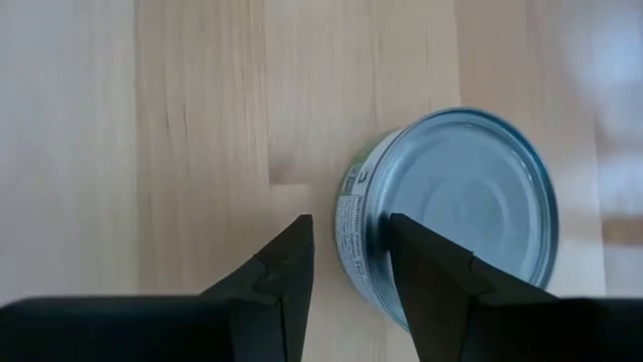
<question>closer one? the spot at (279, 306) / the spot at (479, 48)</question>
<answer>the spot at (279, 306)</answer>
<question>In this picture, how far from the camera is the spot at (21, 234)?</question>
<answer>Estimated at 106 millimetres.</answer>
<question>What is the distance between the camera and the spot at (158, 21)?</question>
<answer>Roughly 118 millimetres from the viewpoint.</answer>
<question>Estimate how far from the lens the spot at (44, 120) is.</question>
<answer>108 millimetres.</answer>
